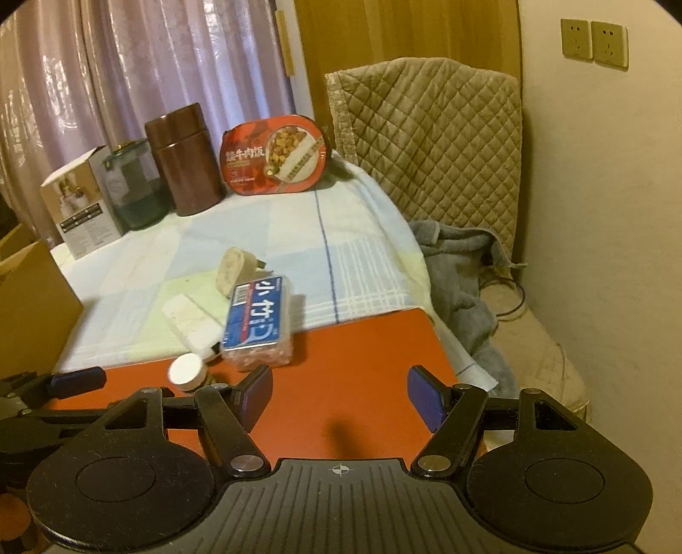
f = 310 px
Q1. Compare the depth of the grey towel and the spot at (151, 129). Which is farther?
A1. The grey towel

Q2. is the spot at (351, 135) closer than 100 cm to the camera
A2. Yes

